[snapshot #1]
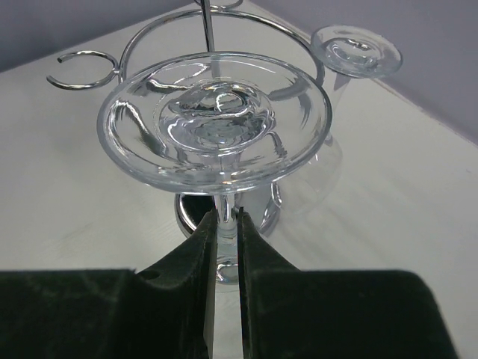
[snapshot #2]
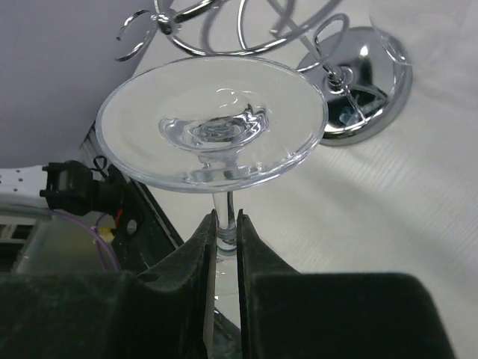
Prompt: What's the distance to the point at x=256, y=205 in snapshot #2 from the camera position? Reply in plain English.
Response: Around 409 millimeters.

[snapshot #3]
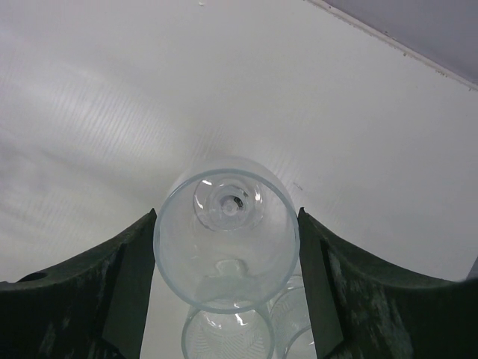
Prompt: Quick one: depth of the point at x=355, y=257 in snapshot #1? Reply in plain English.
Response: 370 millimeters.

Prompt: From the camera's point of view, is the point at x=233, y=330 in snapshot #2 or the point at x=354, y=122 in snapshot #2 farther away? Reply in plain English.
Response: The point at x=233, y=330 in snapshot #2, by depth.

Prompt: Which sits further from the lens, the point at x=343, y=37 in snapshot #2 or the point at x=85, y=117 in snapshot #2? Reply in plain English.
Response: The point at x=85, y=117 in snapshot #2 lies farther out.

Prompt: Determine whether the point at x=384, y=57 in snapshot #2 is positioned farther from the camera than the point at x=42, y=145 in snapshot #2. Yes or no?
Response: No

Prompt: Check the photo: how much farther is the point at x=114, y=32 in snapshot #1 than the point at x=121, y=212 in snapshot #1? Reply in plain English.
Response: It's 257 millimeters deeper.

